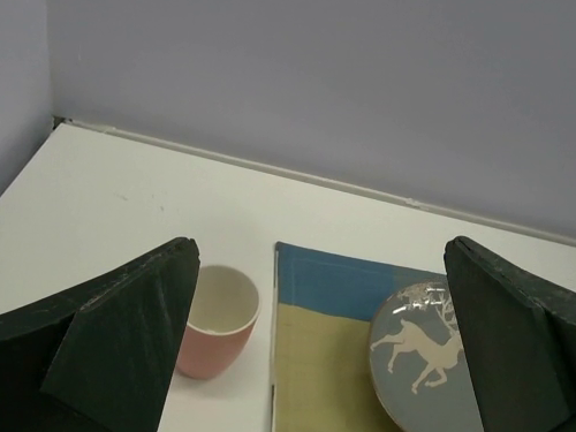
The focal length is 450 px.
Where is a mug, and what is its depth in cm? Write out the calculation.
Location: (225, 308)
Endpoints: (207, 378), (235, 269)
Size in the image = √((235 - 207)² + (378 - 269)²) = 113 px
Real size ≈ 10.9 cm
Distance = focal length · real size / size in the image = 450 · 10.9 / 113 = 43.4 cm
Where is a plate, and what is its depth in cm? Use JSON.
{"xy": [419, 371], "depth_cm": 54.6}
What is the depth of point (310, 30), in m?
0.644
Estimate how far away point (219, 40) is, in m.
0.648
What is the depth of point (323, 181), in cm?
79.5
